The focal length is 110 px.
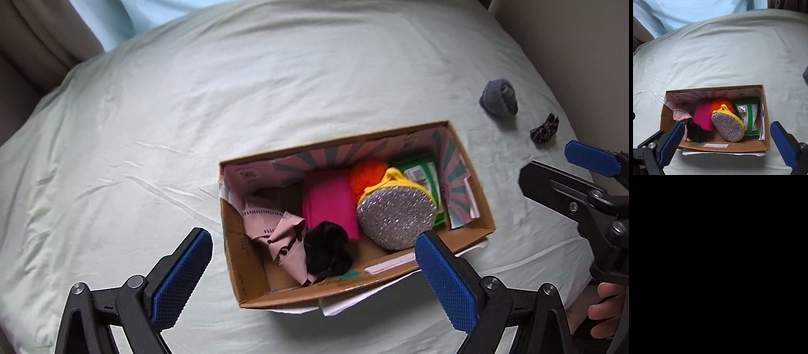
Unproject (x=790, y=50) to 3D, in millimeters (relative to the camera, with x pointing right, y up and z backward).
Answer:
(301, 165, -384)

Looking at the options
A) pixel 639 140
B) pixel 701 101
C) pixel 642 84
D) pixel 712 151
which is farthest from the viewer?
pixel 642 84

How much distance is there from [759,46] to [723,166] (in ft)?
1.606

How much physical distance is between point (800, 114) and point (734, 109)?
0.737ft

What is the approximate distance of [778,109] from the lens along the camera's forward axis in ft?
1.008

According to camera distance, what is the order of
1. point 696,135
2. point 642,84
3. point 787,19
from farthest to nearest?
1. point 642,84
2. point 787,19
3. point 696,135

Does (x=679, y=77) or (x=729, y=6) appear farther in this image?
(x=729, y=6)

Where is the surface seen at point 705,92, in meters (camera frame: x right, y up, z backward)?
(-0.044, -0.014, -0.319)

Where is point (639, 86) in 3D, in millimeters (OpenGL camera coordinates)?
(-534, 13, -568)

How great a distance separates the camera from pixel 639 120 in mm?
450

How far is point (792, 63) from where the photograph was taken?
0.358m

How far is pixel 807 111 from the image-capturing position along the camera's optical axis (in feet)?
0.884

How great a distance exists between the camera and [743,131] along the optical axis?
0.255 metres

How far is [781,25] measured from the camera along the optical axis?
0.455 meters

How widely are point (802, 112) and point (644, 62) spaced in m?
0.993

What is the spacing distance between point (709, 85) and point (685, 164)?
0.315 meters

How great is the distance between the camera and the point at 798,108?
11.21 inches

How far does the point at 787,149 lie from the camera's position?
6.5 centimetres

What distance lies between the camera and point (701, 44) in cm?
53.8

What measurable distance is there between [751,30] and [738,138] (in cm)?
49.9

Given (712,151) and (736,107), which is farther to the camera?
(736,107)

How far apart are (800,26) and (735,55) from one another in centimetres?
44.6
